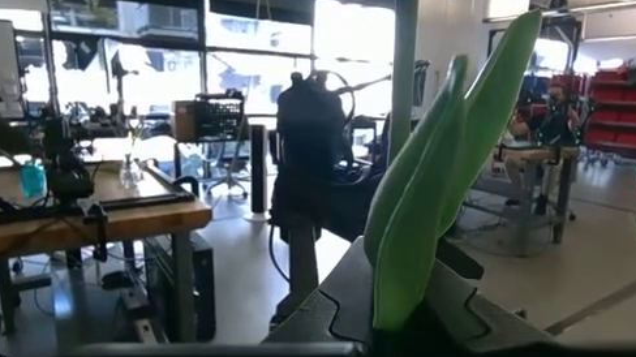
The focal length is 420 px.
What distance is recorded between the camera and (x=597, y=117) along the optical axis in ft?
18.163

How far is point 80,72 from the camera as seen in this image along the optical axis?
4149 millimetres

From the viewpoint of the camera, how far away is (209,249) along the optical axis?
199.6 cm

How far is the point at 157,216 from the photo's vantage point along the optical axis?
1342 mm

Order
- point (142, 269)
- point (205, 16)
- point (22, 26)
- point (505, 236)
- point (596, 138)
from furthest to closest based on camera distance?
point (596, 138), point (205, 16), point (22, 26), point (505, 236), point (142, 269)

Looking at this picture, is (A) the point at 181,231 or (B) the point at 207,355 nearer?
(B) the point at 207,355

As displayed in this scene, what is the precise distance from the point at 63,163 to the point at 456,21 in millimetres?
4688

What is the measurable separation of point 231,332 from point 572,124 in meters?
3.074

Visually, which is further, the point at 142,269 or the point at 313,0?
the point at 313,0

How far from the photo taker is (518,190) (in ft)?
10.215

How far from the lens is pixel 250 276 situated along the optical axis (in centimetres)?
282.2

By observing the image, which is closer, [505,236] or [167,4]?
[505,236]

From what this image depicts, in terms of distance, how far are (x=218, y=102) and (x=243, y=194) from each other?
48.50 inches

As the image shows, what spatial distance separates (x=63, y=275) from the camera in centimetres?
222.3

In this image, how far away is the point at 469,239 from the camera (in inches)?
137.48

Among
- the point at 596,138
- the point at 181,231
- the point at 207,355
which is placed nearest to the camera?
the point at 207,355

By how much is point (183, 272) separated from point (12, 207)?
511mm

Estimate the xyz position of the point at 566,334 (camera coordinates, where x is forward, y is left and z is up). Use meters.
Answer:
(2.117, -1.309, -0.821)

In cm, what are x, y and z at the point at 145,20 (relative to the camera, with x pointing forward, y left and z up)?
(431.9, 168.8, 155.7)

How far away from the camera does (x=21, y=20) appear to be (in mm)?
3930

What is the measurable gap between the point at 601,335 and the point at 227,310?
201.5 centimetres

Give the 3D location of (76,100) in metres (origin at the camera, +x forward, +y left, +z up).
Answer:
(4.126, 2.245, 0.722)

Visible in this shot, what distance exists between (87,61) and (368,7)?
9.740ft
